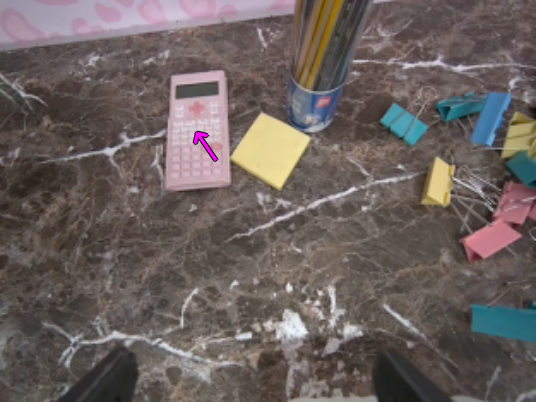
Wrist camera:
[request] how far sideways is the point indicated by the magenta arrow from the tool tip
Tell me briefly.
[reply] 7.4 centimeters to the left, more or less.
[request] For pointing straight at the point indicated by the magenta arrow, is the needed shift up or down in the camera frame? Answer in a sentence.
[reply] Move up in the image.
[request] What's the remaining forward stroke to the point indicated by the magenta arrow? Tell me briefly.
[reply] 28.9 centimeters in the pointing direction.
